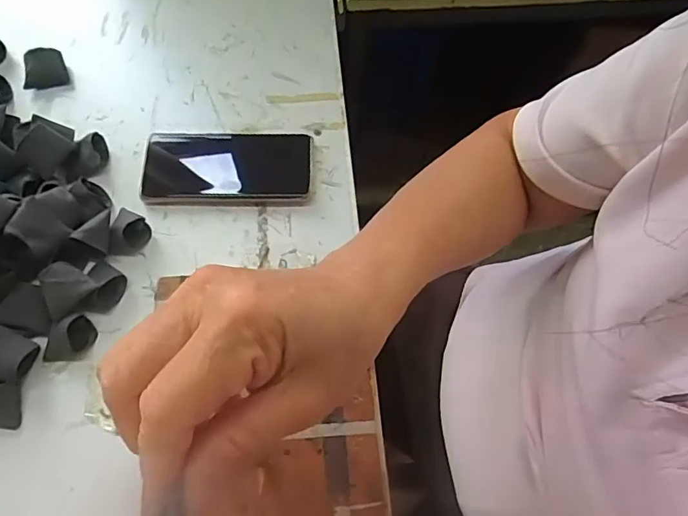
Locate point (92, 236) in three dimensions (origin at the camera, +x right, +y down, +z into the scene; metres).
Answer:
(-0.212, -0.018, 0.409)

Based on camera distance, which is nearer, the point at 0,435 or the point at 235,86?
the point at 0,435

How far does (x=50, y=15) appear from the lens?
54.8 centimetres

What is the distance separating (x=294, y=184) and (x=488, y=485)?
0.30 meters

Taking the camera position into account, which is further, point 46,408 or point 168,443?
point 46,408

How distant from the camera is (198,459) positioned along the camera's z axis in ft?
0.52

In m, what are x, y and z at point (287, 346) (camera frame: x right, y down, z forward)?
(-0.019, 0.029, 0.161)

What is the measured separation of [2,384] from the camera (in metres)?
0.38

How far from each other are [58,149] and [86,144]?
2.4 centimetres

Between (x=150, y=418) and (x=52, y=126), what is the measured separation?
413 mm

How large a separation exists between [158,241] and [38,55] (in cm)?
24.4

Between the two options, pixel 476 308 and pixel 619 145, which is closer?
pixel 619 145

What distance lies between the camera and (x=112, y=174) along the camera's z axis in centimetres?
47.3

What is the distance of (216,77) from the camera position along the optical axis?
521mm

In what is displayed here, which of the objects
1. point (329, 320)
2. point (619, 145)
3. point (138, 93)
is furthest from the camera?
point (138, 93)

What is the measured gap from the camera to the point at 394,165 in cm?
112.3

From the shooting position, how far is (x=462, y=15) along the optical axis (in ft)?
2.00

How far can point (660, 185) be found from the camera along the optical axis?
23.6 cm

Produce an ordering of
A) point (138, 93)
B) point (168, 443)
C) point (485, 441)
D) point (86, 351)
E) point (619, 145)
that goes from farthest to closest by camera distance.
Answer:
point (138, 93) → point (86, 351) → point (485, 441) → point (619, 145) → point (168, 443)

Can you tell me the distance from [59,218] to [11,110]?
0.538 feet

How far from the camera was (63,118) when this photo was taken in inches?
19.43

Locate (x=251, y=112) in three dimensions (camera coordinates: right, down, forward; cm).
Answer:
(-9.7, -15.3, 51.0)

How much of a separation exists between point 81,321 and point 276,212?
0.625 feet
